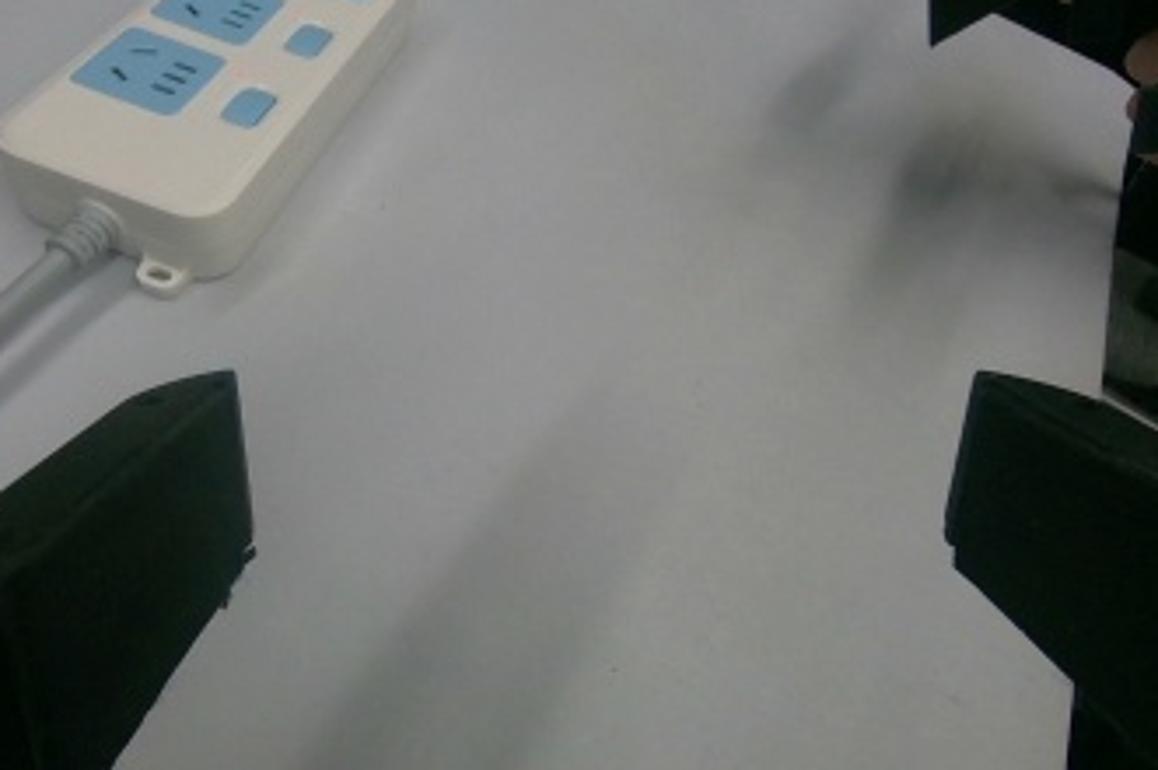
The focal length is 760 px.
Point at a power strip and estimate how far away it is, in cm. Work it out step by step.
Position in the image: (176, 131)
Endpoints: (126, 21), (312, 157)
Size in pixels = √((312 − 126)² + (157 − 21)²) = 230 px
Real size ≈ 7.3 cm
Distance = focal length × real size ÷ size in pixels = 760 × 7.3 ÷ 230 = 24.1 cm
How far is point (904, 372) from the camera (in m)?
0.276
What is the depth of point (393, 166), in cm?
27.9
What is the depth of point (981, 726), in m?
0.204
